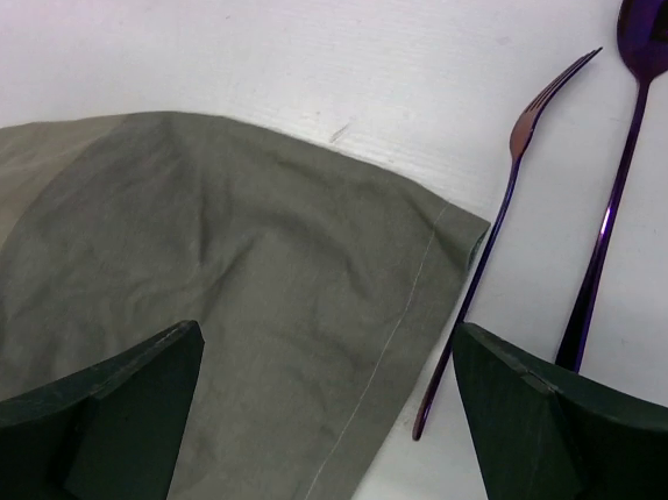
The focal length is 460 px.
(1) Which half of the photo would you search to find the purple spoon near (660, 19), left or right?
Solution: right
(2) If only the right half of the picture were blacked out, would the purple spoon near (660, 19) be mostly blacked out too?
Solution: yes
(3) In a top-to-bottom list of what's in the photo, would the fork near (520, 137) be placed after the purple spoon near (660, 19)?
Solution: yes
